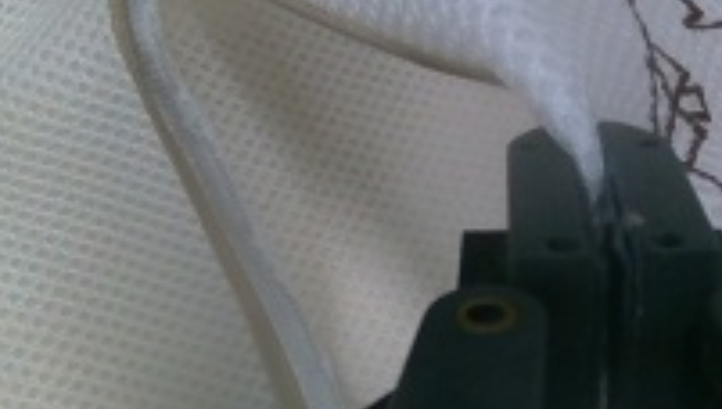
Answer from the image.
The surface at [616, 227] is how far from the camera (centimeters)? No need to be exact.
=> The surface at [616, 227] sits about 9 centimeters away.
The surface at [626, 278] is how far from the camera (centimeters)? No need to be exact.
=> The surface at [626, 278] sits about 8 centimeters away.
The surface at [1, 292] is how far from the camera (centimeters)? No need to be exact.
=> The surface at [1, 292] sits about 20 centimeters away.
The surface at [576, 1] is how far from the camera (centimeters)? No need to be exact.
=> The surface at [576, 1] sits about 20 centimeters away.
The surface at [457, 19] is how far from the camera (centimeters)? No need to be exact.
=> The surface at [457, 19] sits about 14 centimeters away.
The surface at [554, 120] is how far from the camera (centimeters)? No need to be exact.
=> The surface at [554, 120] sits about 12 centimeters away.
